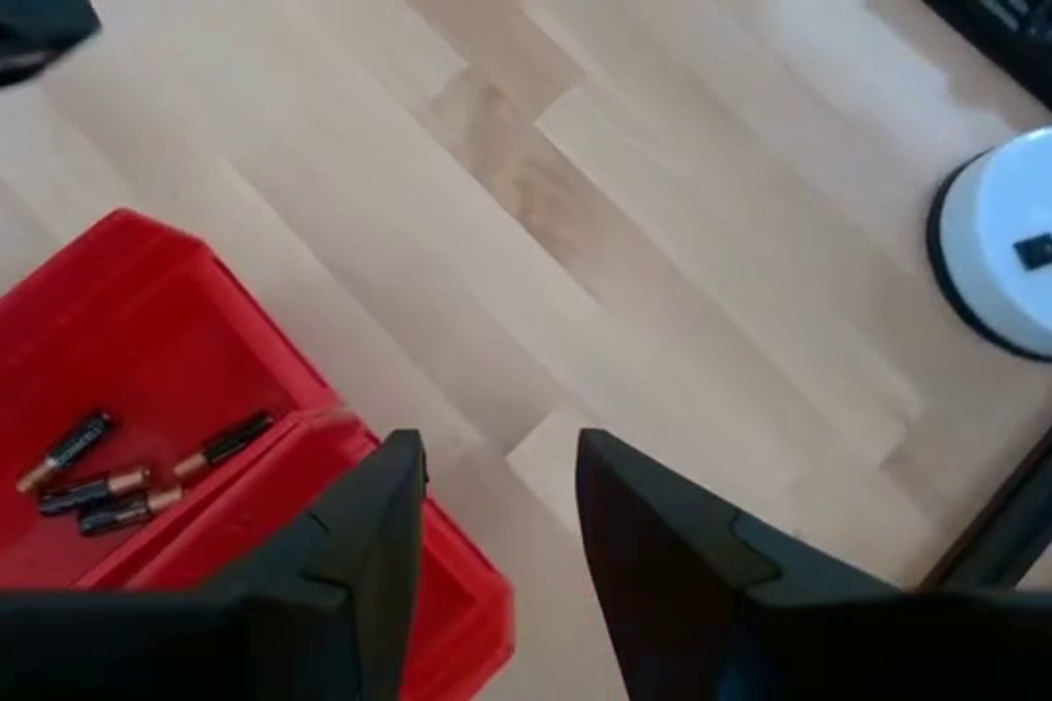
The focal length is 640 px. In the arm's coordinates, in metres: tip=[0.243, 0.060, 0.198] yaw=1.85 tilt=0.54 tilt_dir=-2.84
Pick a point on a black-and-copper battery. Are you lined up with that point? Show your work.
Black-and-copper battery: pixel (92, 493)
Spot straight below the gripper: (473, 461)
Error right in the image ≈ -0.176 m
Error up in the image ≈ -0.015 m
Image right, in the arm's axes = (cos(yaw), sin(yaw)) = (cos(1.85), sin(1.85)) = (-0.276, 0.961)
Image up, in the arm's axes = (-sin(yaw), cos(yaw)) = (-0.961, -0.276)
Move = error right · image right + error up · image up = -0.176 · (-0.276, 0.961) + (-0.015) · (-0.961, -0.276) = (0.063, -0.165) m
Target = tip + move = (0.243, 0.060) + (0.063, -0.165) = (0.306, -0.105) m
Distance to move = √(0.063² + (-0.165)²) = 0.177 m
Lined up (within 0.02 m)? 0.177 ≥ 0.02, so no
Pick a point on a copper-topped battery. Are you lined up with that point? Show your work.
Copper-topped battery: pixel (223, 441)
Spot straight below the gripper: (473, 461)
Error right in the image ≈ -0.120 m
Error up in the image ≈ 0.009 m
Image right, in the arm's axes = (cos(yaw), sin(yaw)) = (cos(1.85), sin(1.85)) = (-0.276, 0.961)
Image up, in the arm's axes = (-sin(yaw), cos(yaw)) = (-0.961, -0.276)
Move = error right · image right + error up · image up = -0.120 · (-0.276, 0.961) + 0.009 · (-0.961, -0.276) = (0.024, -0.118) m
Target = tip + move = (0.243, 0.060) + (0.024, -0.118) = (0.267, -0.058) m
Distance to move = √(0.024² + (-0.118)²) = 0.120 m
Lined up (within 0.02 m)? 0.120 ≥ 0.02, so no
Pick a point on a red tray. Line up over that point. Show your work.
Red tray: pixel (162, 349)
Spot straight below the gripper: (473, 461)
Error right in the image ≈ -0.154 m
Error up in the image ≈ 0.055 m
Image right, in the arm's axes = (cos(yaw), sin(yaw)) = (cos(1.85), sin(1.85)) = (-0.276, 0.961)
Image up, in the arm's axes = (-sin(yaw), cos(yaw)) = (-0.961, -0.276)
Move = error right · image right + error up · image up = -0.154 · (-0.276, 0.961) + 0.055 · (-0.961, -0.276) = (-0.010, -0.163) m
Target = tip + move = (0.243, 0.060) + (-0.010, -0.163) = (0.233, -0.103) m
Distance to move = √((-0.010)² + (-0.163)²) = 0.163 m
Lined up before moving (within 0.02 m)? 0.163 ≥ 0.02, so no
